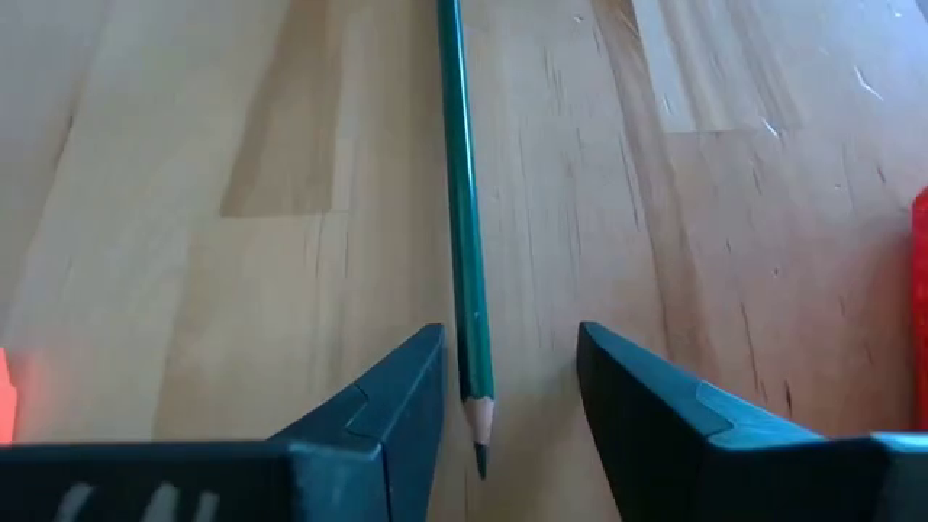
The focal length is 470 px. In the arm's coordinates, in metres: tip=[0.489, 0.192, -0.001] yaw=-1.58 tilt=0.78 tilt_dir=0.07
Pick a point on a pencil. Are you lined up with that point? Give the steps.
Pencil: pixel (474, 361)
Spot straight below the gripper: (518, 341)
Gap right in the picture ≈ -0.010 m
Gap up in the picture ≈ -0.006 m
Picture right, in the arm's axes = (cos(yaw), sin(yaw)) = (cos(-1.58), sin(-1.58)) = (-0.009, -1.000)
Picture up, in the arm's axes = (-sin(yaw), cos(yaw)) = (1.000, -0.009)
Move = gap right × picture right + gap up × picture up = -0.010 × (-0.009, -1.000) + (-0.006) × (1.000, -0.009) = (-0.006, 0.010) m
Target = tip + move = (0.489, 0.192) + (-0.006, 0.010) = (0.483, 0.202) m
Length of the move = √((-0.006)² + 0.010²) = 0.012 m
Lined up (within 0.02 m)? 0.012 < 0.02, so yes
